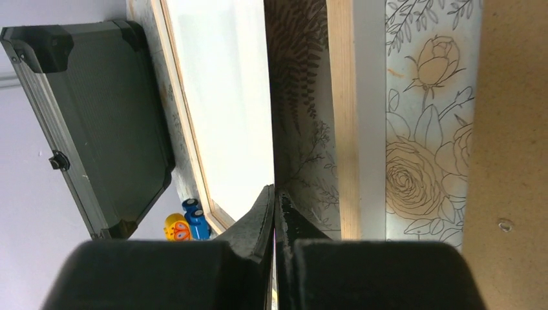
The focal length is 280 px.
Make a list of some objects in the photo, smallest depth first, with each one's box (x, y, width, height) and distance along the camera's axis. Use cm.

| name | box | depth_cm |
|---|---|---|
| wooden frame | [326, 0, 60, 240] | 11.5 |
| wooden frame | [152, 0, 121, 232] | 35.2 |
| black case | [0, 21, 174, 218] | 38.7 |
| yellow toy | [163, 213, 28, 28] | 51.4 |
| blue toy | [182, 198, 28, 42] | 52.7 |

